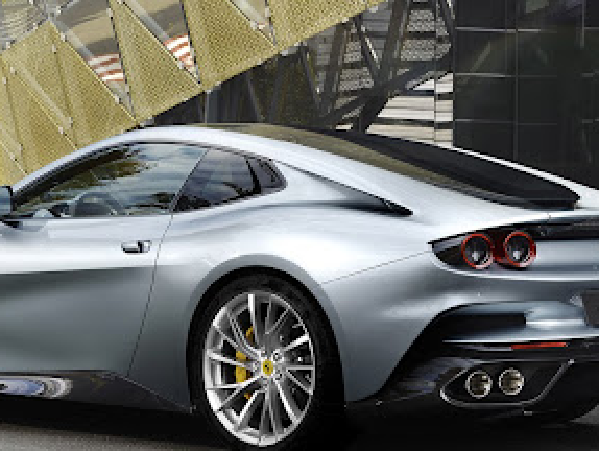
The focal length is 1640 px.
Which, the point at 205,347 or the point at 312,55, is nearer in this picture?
the point at 205,347

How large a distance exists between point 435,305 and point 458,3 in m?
10.6

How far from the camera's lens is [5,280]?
7.31 metres

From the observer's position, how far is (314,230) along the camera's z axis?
6.37 m

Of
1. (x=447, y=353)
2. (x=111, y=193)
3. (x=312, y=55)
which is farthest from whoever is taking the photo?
(x=312, y=55)

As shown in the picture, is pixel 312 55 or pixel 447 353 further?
pixel 312 55

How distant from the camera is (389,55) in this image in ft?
50.0

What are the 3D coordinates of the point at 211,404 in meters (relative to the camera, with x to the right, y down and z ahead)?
(-0.35, 0.72, 6.64)

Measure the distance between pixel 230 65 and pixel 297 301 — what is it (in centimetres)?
849

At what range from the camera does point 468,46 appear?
644 inches

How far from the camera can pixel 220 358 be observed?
659cm

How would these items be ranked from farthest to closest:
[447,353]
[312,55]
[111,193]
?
[312,55]
[111,193]
[447,353]

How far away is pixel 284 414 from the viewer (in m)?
6.51

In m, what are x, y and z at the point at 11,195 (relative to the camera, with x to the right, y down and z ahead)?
(-1.32, -0.14, 7.46)

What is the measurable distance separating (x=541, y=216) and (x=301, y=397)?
1.17 metres

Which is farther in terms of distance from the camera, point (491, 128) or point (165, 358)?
point (491, 128)

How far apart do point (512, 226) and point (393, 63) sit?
366 inches

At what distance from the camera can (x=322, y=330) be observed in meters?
6.24

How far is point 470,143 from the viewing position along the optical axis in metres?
16.3

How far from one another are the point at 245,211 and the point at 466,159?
1109 millimetres

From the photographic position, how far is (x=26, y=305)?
23.7ft

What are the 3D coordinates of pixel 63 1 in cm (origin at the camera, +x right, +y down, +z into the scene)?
(-252, -239, 1732)

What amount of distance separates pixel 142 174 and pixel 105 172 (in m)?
0.26
